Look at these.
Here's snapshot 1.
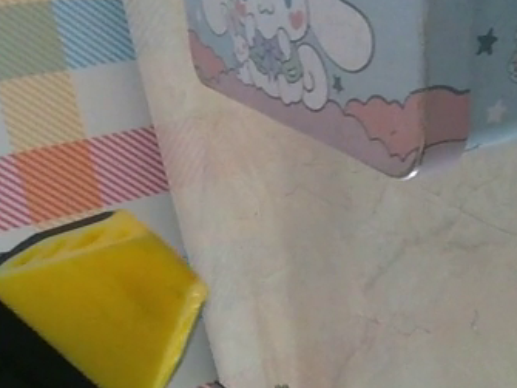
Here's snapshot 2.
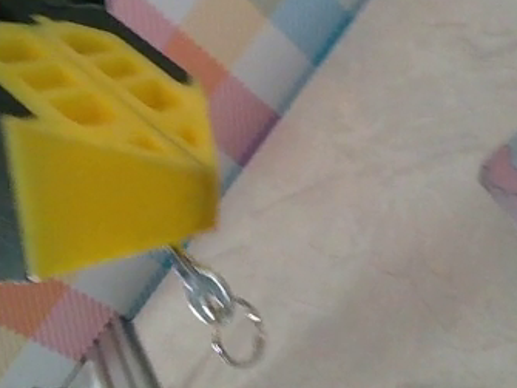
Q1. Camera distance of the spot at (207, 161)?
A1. 123 mm

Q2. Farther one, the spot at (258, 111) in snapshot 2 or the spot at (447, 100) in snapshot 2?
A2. the spot at (258, 111) in snapshot 2

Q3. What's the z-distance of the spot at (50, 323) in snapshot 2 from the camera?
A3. 800 mm

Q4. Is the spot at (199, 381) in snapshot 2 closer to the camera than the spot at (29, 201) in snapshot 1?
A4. yes

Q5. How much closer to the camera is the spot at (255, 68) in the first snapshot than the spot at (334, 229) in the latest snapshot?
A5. 333 mm

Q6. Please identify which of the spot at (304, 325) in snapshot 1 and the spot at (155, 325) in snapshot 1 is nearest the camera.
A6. the spot at (155, 325) in snapshot 1

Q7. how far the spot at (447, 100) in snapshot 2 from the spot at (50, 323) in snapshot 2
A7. 572 mm

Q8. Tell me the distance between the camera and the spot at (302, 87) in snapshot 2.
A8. 856 mm

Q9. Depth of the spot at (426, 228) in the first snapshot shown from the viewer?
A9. 281 mm

